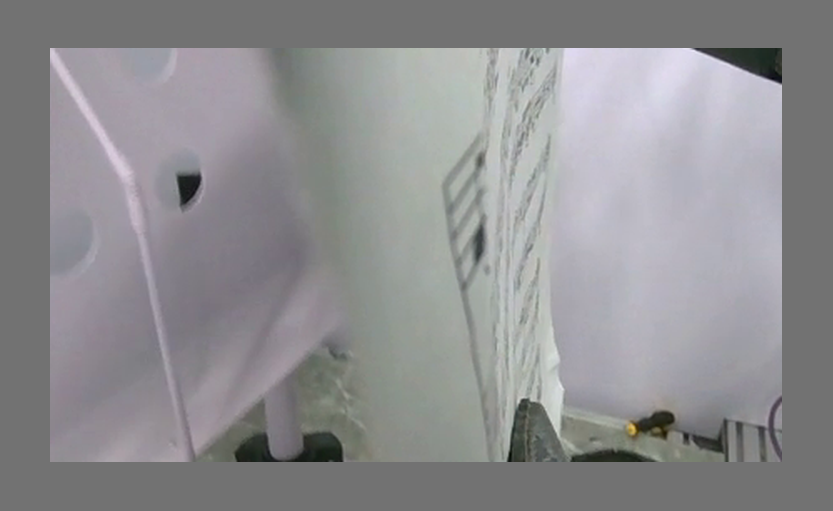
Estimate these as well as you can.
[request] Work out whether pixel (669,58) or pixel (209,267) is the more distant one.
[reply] Pixel (669,58)
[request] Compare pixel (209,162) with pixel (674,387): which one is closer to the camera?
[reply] Pixel (209,162)
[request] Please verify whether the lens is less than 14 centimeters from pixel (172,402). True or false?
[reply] False
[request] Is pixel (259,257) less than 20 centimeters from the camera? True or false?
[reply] False
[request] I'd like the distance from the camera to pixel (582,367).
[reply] 90.8 centimeters
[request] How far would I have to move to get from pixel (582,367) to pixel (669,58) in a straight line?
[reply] 40.0 centimeters
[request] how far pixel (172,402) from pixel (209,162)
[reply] 8.0 centimeters
